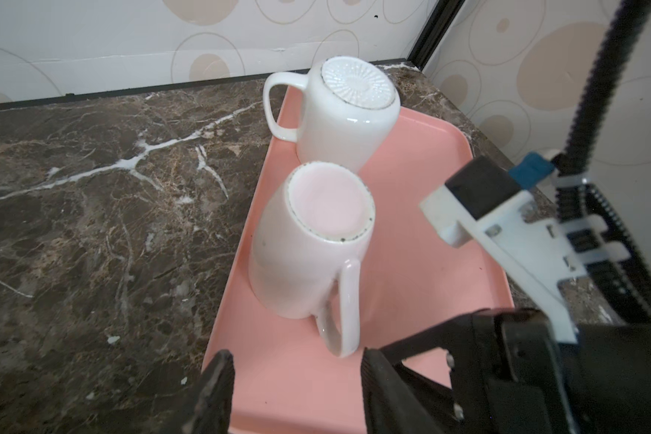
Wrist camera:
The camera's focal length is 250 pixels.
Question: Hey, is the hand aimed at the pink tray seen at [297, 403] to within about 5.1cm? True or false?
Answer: false

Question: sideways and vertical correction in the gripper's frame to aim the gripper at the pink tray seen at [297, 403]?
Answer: right by 0.1cm, then down by 9.9cm

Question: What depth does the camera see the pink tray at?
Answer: around 17.7cm

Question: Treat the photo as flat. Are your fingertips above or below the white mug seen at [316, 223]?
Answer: below

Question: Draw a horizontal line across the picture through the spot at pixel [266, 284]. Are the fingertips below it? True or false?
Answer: true

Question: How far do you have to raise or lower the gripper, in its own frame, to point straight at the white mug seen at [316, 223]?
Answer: up by 2.7cm

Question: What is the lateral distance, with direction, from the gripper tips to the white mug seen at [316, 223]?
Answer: right by 1.2cm

